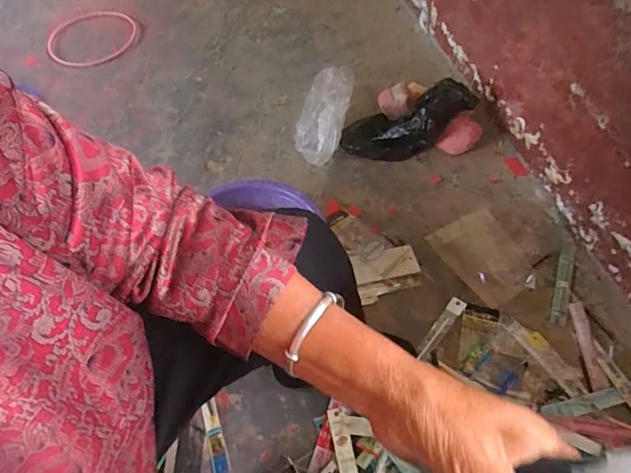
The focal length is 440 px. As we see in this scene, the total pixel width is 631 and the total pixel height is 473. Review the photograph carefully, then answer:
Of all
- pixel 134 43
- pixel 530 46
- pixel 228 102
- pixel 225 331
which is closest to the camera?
pixel 225 331

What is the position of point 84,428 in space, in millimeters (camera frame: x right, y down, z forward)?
(-114, 94, 216)

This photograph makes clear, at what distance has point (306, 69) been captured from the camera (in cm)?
115.8

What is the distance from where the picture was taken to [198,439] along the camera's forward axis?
0.62 m

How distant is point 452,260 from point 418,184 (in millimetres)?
196

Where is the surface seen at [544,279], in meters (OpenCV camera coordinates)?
(0.443, 0.083, 0.851)

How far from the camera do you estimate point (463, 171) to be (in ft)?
3.23

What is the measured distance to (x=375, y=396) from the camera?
0.24 m

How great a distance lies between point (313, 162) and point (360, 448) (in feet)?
1.91

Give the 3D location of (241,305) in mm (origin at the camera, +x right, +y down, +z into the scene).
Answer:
(-46, 43, 278)

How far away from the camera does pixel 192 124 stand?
3.580 ft

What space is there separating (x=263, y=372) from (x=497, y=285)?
45.4cm

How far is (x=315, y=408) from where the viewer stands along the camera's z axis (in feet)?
2.31

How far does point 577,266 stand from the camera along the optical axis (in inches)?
33.91

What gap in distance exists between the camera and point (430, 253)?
855 mm

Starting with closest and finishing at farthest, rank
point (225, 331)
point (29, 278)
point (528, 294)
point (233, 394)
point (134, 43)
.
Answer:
1. point (29, 278)
2. point (225, 331)
3. point (233, 394)
4. point (528, 294)
5. point (134, 43)

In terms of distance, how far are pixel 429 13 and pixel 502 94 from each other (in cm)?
32.5

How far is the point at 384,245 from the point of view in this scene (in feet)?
2.83

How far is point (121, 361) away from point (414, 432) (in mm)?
167

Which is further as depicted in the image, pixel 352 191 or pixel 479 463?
pixel 352 191

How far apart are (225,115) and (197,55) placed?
0.20 m

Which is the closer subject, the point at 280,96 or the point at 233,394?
the point at 233,394
